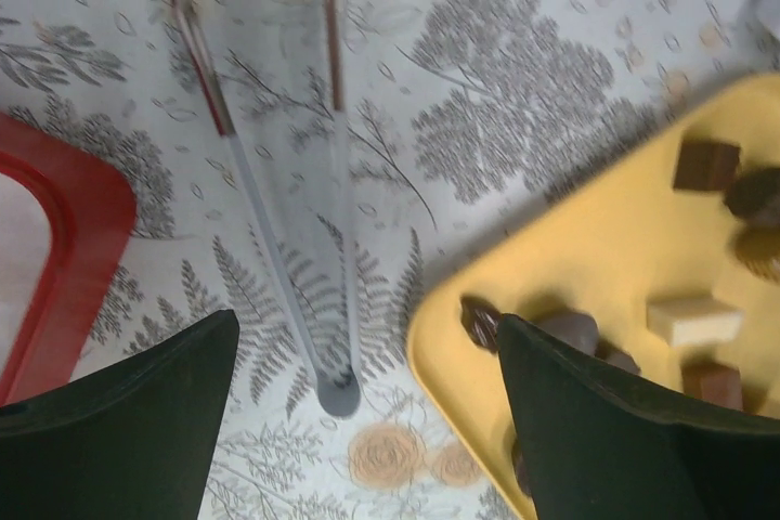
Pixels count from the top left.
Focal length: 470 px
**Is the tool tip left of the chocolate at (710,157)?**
yes

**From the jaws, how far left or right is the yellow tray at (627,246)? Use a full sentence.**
The lateral shift required before the jaws line up with the yellow tray at (627,246) is 4.9 inches right.

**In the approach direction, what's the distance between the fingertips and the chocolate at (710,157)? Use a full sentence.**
The approach-axis offset between the TCP and the chocolate at (710,157) is 3.3 inches.

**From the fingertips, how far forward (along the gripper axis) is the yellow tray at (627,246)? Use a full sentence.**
The fingertips would come level with the yellow tray at (627,246) after a forward move of 2.8 inches.

